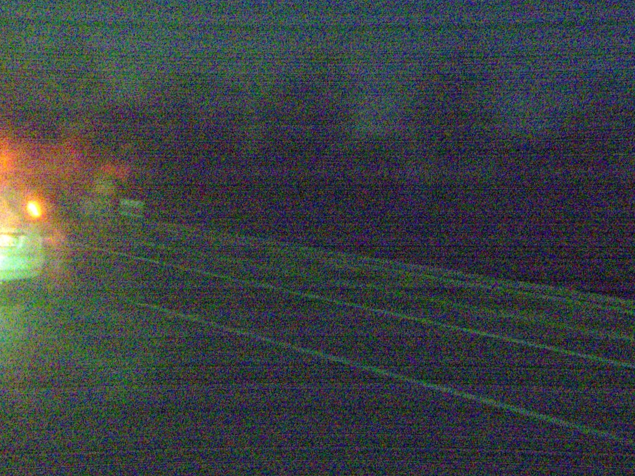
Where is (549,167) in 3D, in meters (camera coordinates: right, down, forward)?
(8.31, -2.41, 19.38)

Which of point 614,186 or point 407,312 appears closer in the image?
point 407,312

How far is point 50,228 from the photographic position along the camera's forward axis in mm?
6126

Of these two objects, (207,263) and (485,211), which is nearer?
(207,263)

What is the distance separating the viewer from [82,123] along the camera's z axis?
32207 mm

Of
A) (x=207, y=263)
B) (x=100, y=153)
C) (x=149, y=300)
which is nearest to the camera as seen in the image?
(x=149, y=300)

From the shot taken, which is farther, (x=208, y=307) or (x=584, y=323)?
(x=584, y=323)

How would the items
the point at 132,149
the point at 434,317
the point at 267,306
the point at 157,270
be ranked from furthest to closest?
the point at 132,149
the point at 157,270
the point at 434,317
the point at 267,306

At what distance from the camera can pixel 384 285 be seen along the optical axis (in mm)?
13899

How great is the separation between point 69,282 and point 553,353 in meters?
6.71

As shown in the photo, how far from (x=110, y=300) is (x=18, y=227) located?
2253mm

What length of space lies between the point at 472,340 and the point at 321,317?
236 centimetres

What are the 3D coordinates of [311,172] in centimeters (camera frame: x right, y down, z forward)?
(-29, -286, 2462)

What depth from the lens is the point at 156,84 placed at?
2697 cm

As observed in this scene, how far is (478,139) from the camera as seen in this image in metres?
19.7

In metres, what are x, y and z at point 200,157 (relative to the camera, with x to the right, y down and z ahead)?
(-6.04, -4.02, 28.16)

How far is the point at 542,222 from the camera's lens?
2089cm

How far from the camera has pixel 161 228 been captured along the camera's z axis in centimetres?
1811

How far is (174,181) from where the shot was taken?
91.9 ft

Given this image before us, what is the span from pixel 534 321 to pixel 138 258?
9257 millimetres

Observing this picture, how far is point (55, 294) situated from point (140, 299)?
213 cm

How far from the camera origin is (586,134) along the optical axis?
18.3 metres

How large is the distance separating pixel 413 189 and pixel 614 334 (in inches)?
348
